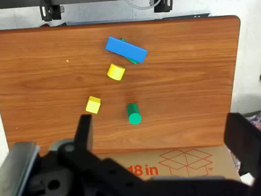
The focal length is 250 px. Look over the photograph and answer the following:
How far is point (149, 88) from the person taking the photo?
1.996 ft

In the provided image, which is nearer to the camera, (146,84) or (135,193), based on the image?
(135,193)

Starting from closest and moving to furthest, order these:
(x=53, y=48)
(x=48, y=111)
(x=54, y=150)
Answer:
(x=54, y=150), (x=53, y=48), (x=48, y=111)

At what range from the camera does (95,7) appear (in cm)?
126.6

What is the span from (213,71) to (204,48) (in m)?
0.062

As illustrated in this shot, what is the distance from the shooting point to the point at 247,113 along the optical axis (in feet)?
4.798

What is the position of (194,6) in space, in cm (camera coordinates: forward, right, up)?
(121.8, 31.3, 44.9)

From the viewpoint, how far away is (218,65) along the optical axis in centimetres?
59.2

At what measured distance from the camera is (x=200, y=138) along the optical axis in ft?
2.186

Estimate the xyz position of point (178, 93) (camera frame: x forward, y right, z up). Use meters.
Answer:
(0.616, 0.119, 0.012)

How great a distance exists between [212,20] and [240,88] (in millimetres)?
962

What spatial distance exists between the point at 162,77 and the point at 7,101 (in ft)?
1.279

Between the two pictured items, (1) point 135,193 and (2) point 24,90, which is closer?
(1) point 135,193

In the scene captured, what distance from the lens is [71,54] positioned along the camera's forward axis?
567 millimetres

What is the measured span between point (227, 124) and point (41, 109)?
534mm

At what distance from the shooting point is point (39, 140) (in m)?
0.646

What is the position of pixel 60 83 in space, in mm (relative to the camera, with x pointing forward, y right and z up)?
(591, -171, 36)

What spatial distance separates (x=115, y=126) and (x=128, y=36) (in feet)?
0.760

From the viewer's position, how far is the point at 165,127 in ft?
2.134

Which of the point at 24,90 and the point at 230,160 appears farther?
the point at 230,160

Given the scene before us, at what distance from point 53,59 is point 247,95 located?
1.200 meters

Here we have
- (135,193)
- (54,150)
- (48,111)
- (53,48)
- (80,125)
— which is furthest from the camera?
(48,111)

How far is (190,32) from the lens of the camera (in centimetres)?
55.9
